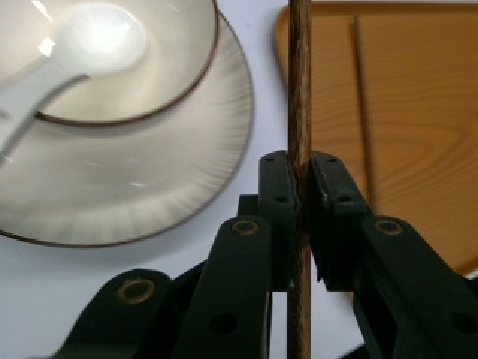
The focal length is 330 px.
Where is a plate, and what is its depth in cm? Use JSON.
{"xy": [94, 186], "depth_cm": 18.9}
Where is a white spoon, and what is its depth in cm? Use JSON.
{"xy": [99, 48], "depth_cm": 18.8}
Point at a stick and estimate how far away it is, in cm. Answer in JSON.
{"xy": [299, 89], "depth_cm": 9.6}
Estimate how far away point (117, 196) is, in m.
0.193
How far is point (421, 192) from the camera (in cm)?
30.0
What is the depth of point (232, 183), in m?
0.230
